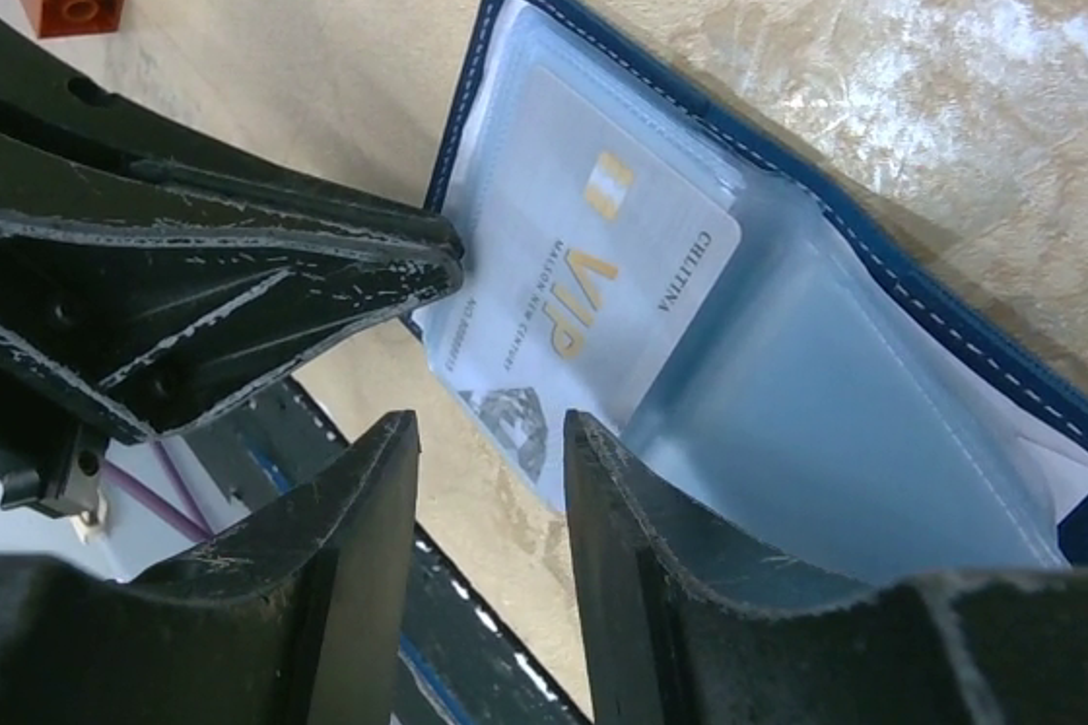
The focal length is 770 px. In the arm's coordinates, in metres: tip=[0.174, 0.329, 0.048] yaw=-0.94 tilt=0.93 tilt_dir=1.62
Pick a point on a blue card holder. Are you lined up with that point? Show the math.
Blue card holder: at (834, 401)
Where the gripper would land, going straight down: (565, 391)
Gap right in the image ≈ 0.057 m
Gap up in the image ≈ 0.022 m
Image right, in the arm's axes = (cos(yaw), sin(yaw)) = (cos(-0.94), sin(-0.94)) = (0.590, -0.808)
Image up, in the arm's axes = (-sin(yaw), cos(yaw)) = (0.808, 0.590)
Move = gap right × image right + gap up × image up = 0.057 × (0.590, -0.808) + 0.022 × (0.808, 0.590) = (0.051, -0.033) m
New position = tip + move = (0.174, 0.329) + (0.051, -0.033) = (0.225, 0.296) m
Distance to move = √(0.051² + (-0.033)²) = 0.061 m
Lined up (within 0.02 m)? 0.061 ≥ 0.02, so no
